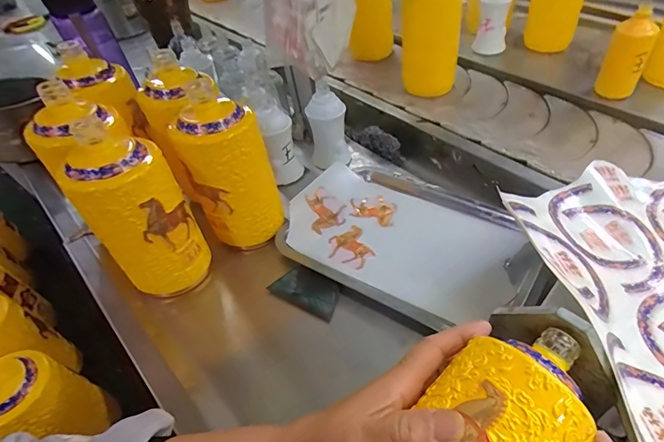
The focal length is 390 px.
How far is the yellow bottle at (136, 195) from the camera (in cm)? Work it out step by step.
Edge pixels: (76, 122), (194, 288)
Physical size ≈ 21.2 cm
Size in the image = sqrt((194 - 76)^2 + (288 - 122)^2) = 204 px
Distance from the camera = focal length * physical size / size in the image = 390 * 21.2 / 204 = 40.5 cm
